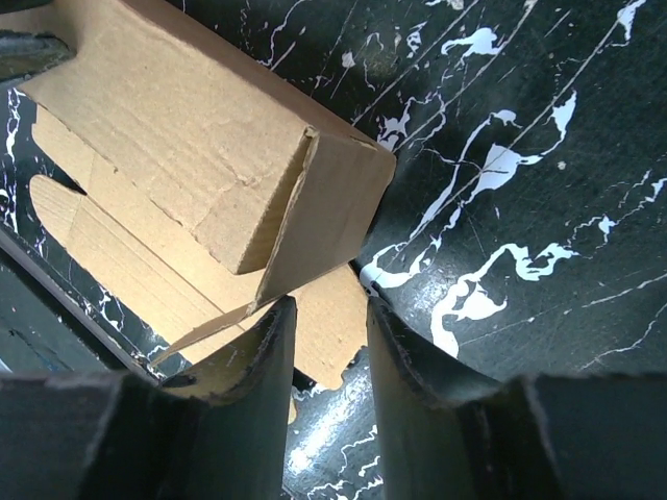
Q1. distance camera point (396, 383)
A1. Depth: 0.075m.

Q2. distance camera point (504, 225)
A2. Depth: 0.171m.

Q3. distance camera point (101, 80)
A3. Depth: 0.128m.

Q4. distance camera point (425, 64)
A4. Depth: 0.166m.

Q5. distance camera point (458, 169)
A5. Depth: 0.173m.

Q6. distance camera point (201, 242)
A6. Depth: 0.125m.

